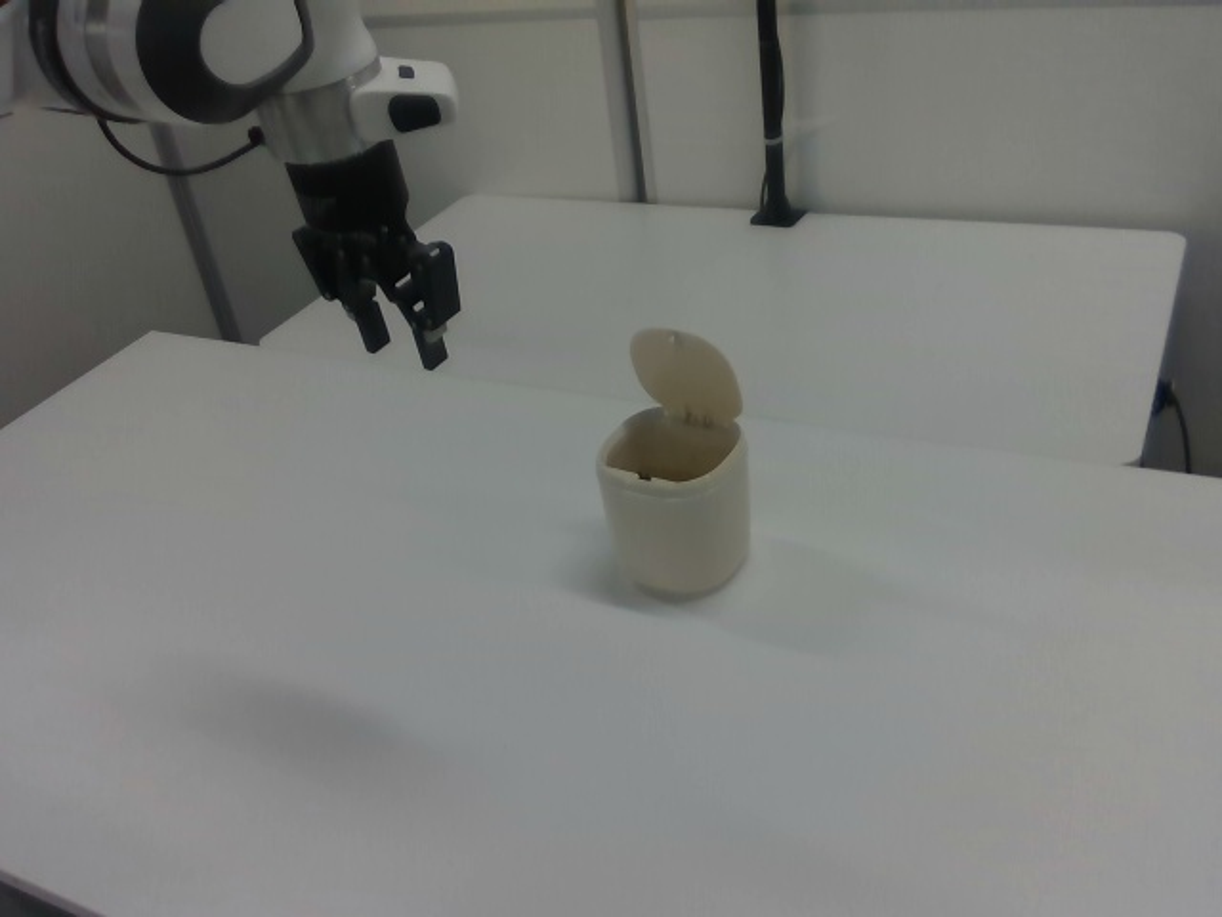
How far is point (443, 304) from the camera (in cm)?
83.6
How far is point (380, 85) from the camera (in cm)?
74.3
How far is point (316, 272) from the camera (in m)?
0.88
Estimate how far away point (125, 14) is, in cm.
62.3
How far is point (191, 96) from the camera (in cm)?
64.3
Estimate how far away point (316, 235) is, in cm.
86.3
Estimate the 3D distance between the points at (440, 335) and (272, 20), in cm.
26.5
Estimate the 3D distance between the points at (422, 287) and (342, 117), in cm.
12.8
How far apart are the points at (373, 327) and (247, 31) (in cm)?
28.7
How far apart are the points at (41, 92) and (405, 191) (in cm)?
23.2
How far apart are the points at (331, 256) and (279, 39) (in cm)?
23.2
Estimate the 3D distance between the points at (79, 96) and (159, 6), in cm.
9.9
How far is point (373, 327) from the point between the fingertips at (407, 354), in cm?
3.4
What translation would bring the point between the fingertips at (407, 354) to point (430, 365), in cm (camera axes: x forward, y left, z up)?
-2.6, -2.2, -1.1
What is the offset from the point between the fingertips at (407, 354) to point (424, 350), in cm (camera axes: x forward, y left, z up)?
-3.5, -1.9, 0.0
